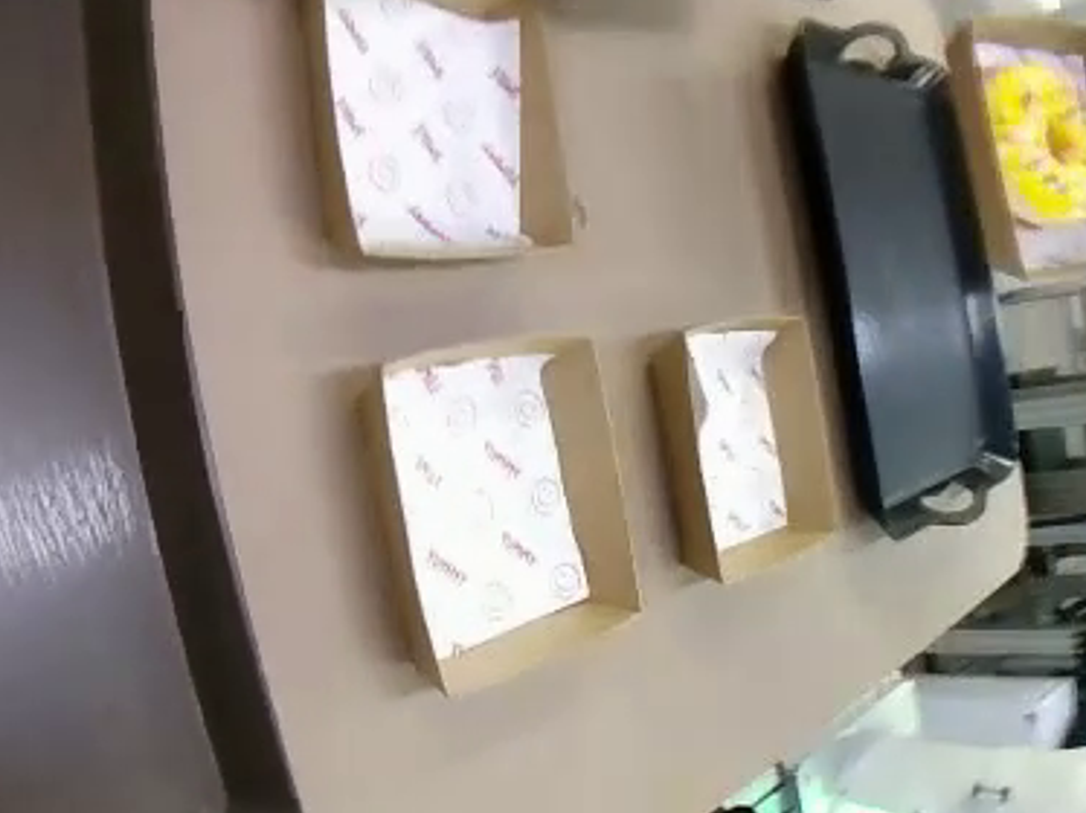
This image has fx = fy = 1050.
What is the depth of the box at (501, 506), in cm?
48.9
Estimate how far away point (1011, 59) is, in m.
0.494
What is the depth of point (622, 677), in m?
0.561
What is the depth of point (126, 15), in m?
0.315
